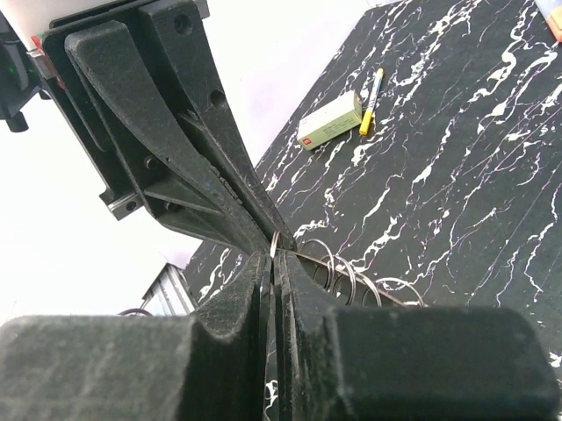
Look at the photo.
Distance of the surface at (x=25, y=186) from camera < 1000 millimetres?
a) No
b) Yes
b) Yes
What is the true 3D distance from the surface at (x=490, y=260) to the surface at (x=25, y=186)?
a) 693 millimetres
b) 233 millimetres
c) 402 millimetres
a) 693 millimetres
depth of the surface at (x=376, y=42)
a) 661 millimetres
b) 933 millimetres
a) 661 millimetres
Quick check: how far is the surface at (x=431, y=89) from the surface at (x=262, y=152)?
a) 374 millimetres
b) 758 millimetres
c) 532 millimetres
a) 374 millimetres
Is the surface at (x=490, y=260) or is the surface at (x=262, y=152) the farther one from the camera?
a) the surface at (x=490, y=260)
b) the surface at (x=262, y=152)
b) the surface at (x=262, y=152)
